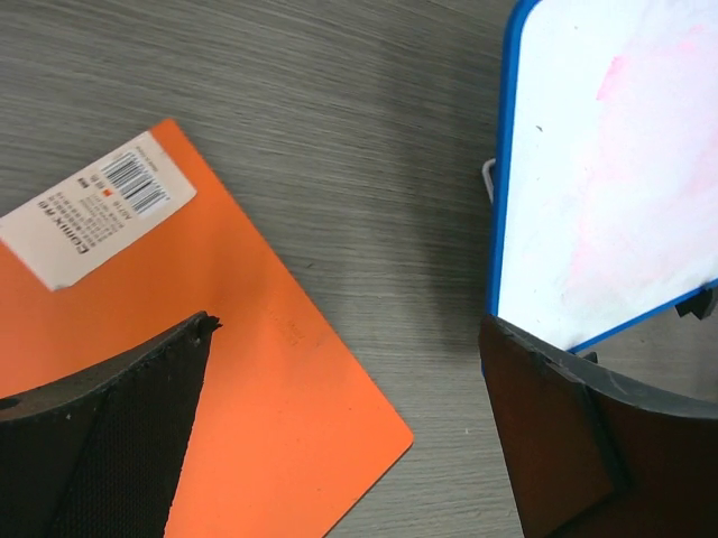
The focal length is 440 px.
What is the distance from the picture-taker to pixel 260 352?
0.242 m

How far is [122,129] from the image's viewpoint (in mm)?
226

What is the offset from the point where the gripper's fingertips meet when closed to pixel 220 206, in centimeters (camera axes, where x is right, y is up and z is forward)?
(-7.0, 5.2, 8.0)

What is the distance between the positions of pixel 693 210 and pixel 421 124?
184mm

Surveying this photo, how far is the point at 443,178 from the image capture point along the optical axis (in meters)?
0.295

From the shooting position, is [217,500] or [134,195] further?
[217,500]

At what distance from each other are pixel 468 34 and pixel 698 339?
326 mm

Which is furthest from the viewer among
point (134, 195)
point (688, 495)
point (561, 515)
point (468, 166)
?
point (468, 166)

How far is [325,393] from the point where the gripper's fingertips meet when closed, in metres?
0.121

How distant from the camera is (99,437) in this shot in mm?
83

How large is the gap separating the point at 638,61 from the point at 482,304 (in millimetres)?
163

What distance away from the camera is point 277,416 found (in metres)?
0.246

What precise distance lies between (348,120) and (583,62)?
0.132m

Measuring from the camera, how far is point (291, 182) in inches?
10.12

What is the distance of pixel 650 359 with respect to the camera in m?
0.361

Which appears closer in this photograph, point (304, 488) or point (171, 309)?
point (171, 309)

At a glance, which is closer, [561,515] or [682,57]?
[561,515]

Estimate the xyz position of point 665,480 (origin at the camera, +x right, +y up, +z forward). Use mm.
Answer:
(45, -31, 65)

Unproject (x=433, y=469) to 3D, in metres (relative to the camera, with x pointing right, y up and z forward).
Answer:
(0.048, -0.129, 0.285)

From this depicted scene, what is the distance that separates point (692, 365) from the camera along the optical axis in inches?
14.96

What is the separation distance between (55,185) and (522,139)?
0.737 feet

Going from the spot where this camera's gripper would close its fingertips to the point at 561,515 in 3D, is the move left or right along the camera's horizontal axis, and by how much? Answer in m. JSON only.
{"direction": "right", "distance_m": 0.048}

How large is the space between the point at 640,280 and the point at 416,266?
150 millimetres

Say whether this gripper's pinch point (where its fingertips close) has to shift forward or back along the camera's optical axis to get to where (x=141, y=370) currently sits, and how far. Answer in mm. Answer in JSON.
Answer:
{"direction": "back", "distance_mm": 50}

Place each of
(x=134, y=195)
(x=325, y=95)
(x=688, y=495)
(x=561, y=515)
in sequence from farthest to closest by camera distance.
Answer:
(x=325, y=95) > (x=134, y=195) > (x=561, y=515) > (x=688, y=495)

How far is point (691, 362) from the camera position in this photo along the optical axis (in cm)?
38.0

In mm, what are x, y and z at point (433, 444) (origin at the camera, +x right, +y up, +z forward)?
(48, -113, 286)
